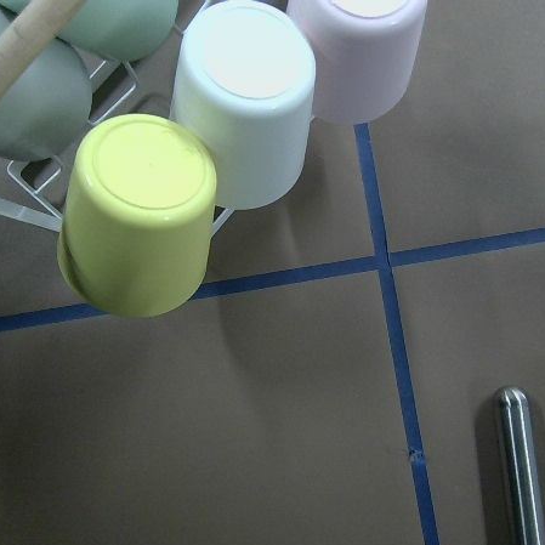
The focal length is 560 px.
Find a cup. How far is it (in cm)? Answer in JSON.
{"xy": [134, 239], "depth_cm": 23.5}
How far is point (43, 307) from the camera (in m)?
0.378
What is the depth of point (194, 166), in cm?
24.4
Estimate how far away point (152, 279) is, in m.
0.261
